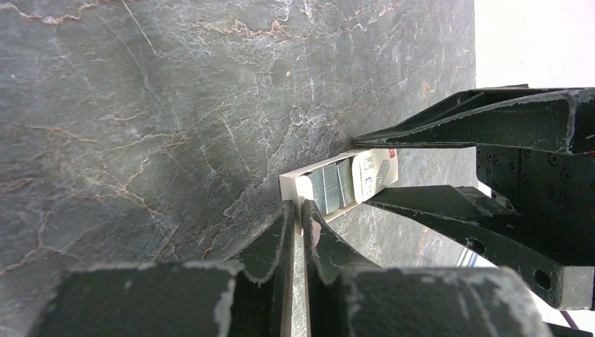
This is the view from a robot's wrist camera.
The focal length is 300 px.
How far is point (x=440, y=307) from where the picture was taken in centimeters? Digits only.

3.0

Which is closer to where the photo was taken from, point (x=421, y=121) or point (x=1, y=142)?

point (x=1, y=142)

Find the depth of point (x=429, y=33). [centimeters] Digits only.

31.8

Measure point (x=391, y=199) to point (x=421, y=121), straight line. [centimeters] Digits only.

5.3

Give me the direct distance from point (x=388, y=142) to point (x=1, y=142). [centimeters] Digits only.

16.4

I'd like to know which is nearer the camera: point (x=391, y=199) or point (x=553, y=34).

point (x=391, y=199)

